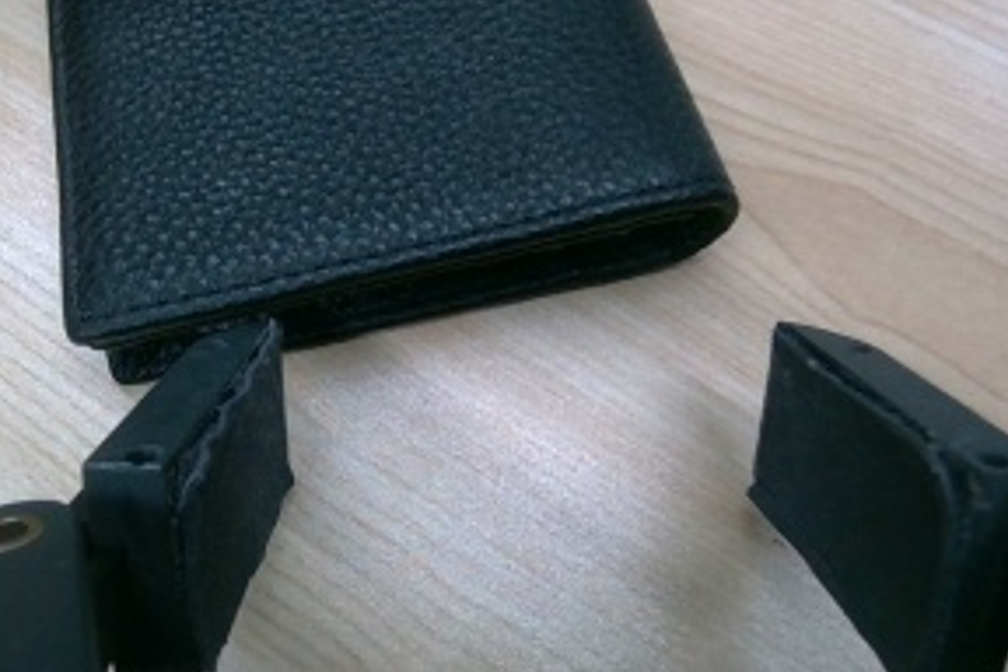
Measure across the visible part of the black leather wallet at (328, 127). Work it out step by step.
True span ≈ 9.4 cm
Edges: (59, 143), (695, 107)
Apparent span = √((695 - 59)² + (143 - 107)²) = 637 px
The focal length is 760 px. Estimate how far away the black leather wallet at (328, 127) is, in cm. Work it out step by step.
Distance = focal length × true span / apparent span = 760 × 9.4 / 637 = 11.2 cm
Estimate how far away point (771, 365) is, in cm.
8.9
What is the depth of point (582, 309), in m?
0.12
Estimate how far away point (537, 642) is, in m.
0.10
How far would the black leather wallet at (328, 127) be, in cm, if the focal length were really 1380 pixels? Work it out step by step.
Distance = focal length × true span / apparent span = 1380 × 9.4 / 637 = 20.4 cm
